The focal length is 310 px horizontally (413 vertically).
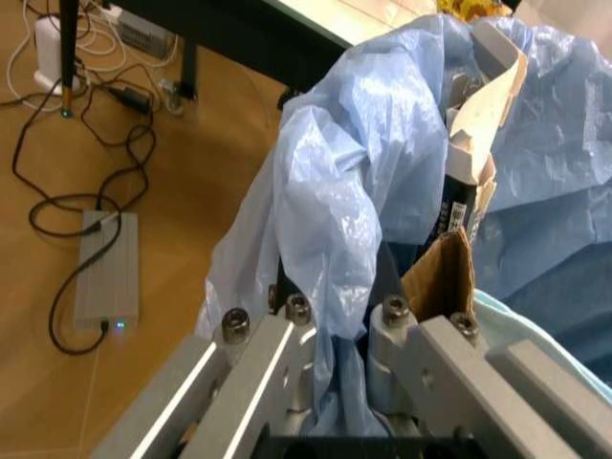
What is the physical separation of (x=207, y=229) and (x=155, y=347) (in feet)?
1.166

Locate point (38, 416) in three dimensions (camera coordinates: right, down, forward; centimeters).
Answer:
(-55.4, 28.9, 63.8)

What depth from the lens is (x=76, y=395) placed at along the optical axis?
0.681m

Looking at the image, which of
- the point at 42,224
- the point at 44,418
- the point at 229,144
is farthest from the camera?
the point at 229,144

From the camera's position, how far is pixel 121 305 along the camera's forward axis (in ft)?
2.538

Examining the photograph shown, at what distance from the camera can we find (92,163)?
3.199 feet

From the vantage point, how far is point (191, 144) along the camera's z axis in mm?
1227

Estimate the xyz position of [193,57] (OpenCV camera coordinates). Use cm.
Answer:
(-46.3, -54.2, 128.0)

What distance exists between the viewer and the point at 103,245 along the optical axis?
2.710ft

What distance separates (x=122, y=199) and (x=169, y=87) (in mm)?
425

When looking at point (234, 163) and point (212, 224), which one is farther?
point (234, 163)

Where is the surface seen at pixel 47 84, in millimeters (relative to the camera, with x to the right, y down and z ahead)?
(-851, -363, 1010)

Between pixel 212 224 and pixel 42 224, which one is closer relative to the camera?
pixel 42 224

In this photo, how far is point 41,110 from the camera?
979 mm

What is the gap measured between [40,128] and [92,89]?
0.753 feet

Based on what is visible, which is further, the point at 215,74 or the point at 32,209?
the point at 215,74

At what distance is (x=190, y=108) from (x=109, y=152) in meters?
0.398

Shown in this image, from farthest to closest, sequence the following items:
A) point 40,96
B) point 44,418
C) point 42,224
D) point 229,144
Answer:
point 229,144 → point 40,96 → point 42,224 → point 44,418

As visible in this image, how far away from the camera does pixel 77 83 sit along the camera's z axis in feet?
3.454

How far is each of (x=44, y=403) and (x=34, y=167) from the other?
20.54 inches

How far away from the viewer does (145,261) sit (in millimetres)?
906

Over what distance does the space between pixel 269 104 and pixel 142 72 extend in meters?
0.608

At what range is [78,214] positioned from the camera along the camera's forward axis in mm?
874
